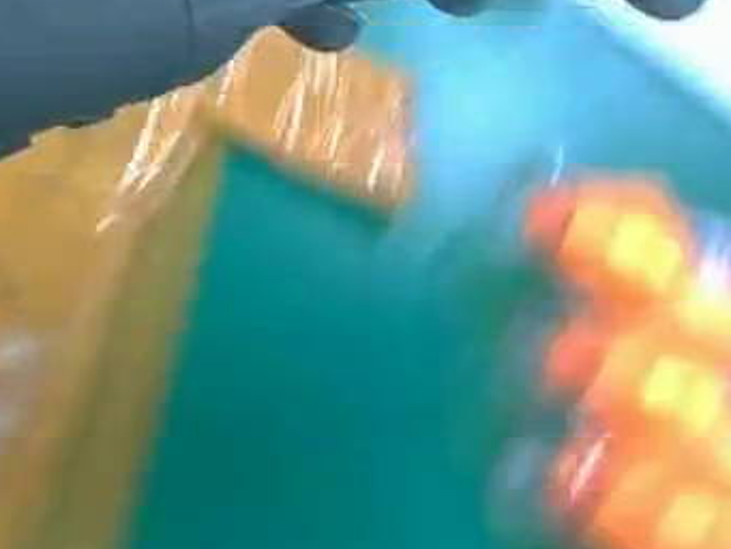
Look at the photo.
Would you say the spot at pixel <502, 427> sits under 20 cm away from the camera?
no
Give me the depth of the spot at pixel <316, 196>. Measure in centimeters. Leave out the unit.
43.9
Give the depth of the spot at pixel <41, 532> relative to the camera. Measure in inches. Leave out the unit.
11.4
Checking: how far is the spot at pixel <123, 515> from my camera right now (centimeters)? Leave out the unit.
30.4
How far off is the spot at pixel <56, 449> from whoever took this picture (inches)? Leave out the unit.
12.1
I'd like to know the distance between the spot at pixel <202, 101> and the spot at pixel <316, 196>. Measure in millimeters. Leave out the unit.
67
